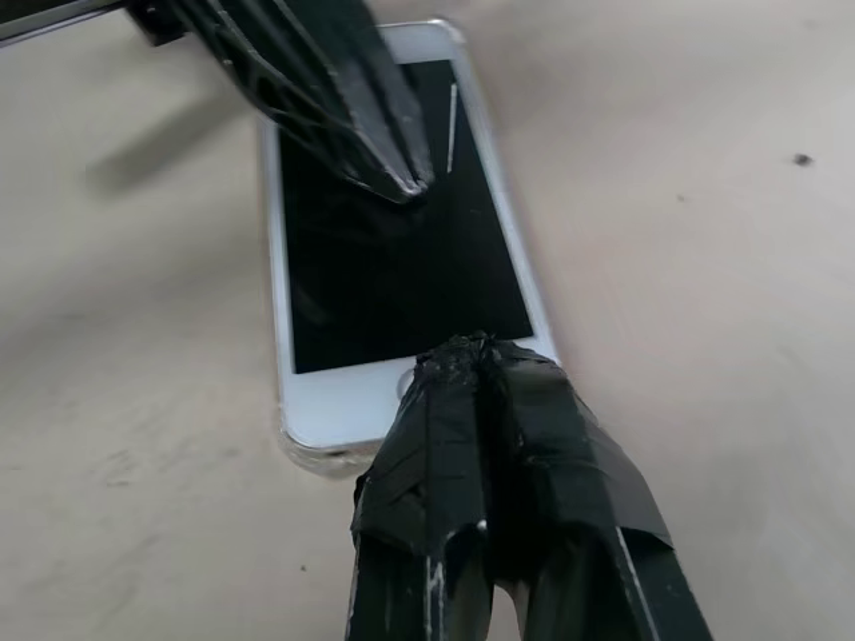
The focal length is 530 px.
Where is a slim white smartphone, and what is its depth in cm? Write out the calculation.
Position in the image: (337, 321)
Opposite edges: (272, 266), (508, 196)
Size in the image = √((508 − 272)² + (266 − 196)²) = 246 px
True size ≈ 5.6 cm
Depth = focal length × true size / size in the image = 530 × 5.6 / 246 = 12.1 cm
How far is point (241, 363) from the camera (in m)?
0.11
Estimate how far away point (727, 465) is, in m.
0.10
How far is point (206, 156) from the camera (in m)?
0.13
